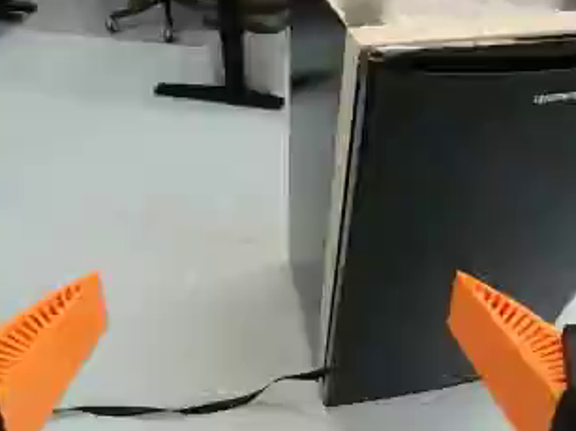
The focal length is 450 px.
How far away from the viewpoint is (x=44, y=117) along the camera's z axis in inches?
71.67

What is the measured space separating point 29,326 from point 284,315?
102.3 cm

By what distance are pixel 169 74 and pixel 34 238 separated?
1.073 metres

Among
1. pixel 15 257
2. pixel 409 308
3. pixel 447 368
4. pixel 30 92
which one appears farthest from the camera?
pixel 30 92

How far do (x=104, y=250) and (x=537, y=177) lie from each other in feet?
3.683

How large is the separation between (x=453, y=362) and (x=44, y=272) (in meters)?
1.064

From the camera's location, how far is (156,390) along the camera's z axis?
100.9 cm

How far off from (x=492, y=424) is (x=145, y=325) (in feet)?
2.651

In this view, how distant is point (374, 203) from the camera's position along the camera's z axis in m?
0.581

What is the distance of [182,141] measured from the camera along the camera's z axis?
1676mm

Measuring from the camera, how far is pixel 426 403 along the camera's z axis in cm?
98.8

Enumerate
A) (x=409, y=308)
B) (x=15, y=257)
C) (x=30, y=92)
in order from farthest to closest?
(x=30, y=92)
(x=15, y=257)
(x=409, y=308)

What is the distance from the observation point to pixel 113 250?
1.297m

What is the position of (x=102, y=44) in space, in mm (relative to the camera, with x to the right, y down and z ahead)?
(-1004, -926, 2338)

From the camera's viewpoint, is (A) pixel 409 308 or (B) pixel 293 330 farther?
(B) pixel 293 330

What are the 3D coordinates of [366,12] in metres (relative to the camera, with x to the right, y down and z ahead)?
(0.096, -0.247, 0.529)

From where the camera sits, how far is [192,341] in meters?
1.091

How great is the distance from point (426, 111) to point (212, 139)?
4.188ft

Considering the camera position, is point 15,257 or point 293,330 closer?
point 293,330

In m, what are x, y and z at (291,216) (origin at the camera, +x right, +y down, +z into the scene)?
(0.008, 0.002, 1.079)

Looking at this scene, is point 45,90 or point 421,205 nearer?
point 421,205

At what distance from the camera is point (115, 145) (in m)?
1.666

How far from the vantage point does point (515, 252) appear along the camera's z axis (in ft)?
2.315
